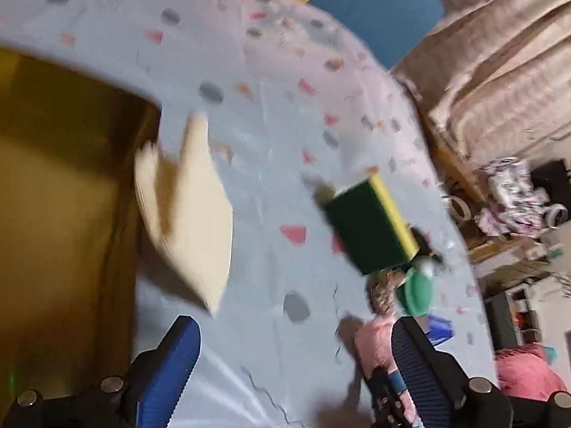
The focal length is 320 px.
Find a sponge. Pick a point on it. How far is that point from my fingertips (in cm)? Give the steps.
Where the fingertips would meet: at (294, 315), depth ≈ 13.1 cm
Sponge: at (375, 237), depth ≈ 34.6 cm
Ahead = object depth - fingertip depth = 34.6 - 13.1 = 21.5 cm
Right of the fingertips ≈ 8.9 cm
Down from the fingertips ≈ -3.0 cm
Total distance = √(ahead² + right² + down²) = √(21.5² + 8.9² + (-3.0)²) = 23.5 cm
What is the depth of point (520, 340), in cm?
208.7
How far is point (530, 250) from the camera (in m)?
1.866
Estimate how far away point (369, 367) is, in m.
0.287
